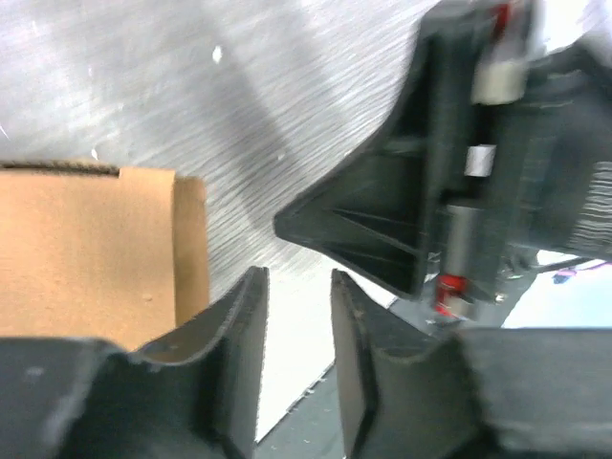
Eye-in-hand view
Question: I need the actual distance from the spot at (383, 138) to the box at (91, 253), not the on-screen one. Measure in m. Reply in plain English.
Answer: Best guess: 0.116m.

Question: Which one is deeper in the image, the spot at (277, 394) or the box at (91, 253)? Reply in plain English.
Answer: The spot at (277, 394) is the farther one.

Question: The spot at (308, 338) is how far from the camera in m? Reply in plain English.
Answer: The depth is 0.227m.

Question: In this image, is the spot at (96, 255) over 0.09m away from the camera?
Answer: yep

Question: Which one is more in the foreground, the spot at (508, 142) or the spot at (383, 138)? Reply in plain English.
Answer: the spot at (508, 142)

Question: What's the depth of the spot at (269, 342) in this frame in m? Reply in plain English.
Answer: That's 0.212m.

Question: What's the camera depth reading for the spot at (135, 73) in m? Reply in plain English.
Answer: About 0.172m from the camera.

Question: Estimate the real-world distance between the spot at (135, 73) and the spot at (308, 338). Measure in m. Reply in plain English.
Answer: About 0.169m.

